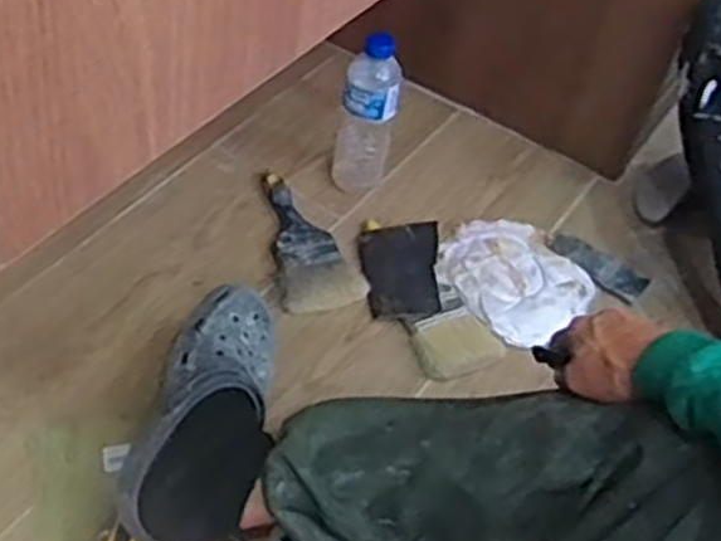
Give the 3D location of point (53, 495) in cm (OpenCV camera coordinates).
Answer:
(-28.4, 20.8, 83.2)

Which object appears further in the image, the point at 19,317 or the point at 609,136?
the point at 609,136

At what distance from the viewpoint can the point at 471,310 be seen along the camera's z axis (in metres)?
1.042

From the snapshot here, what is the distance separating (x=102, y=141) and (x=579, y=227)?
1.022m

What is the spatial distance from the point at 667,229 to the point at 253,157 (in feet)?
1.709

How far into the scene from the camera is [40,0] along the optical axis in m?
0.210

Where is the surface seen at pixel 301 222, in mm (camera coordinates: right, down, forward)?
(-71, -58, 1099)

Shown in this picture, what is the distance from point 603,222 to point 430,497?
605 mm

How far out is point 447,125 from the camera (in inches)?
51.15

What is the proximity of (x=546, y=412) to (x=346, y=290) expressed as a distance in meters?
0.370

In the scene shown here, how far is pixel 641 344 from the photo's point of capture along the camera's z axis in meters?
0.696

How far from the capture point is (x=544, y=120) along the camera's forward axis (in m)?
1.277

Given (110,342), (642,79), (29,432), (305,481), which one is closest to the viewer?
(305,481)

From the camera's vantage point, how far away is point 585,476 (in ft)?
2.283

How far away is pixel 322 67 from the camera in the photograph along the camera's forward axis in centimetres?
132.2

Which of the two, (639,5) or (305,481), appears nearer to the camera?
(305,481)

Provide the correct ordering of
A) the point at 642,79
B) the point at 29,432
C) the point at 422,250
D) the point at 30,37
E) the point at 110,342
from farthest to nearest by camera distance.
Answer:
1. the point at 642,79
2. the point at 422,250
3. the point at 110,342
4. the point at 29,432
5. the point at 30,37

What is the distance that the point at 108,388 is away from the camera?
928mm

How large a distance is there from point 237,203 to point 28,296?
281 millimetres

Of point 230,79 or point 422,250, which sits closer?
point 230,79

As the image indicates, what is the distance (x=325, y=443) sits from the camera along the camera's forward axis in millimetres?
778

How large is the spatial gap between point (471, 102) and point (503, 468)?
28.02 inches

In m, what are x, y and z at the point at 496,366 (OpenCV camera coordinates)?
(0.139, 0.099, 0.984)
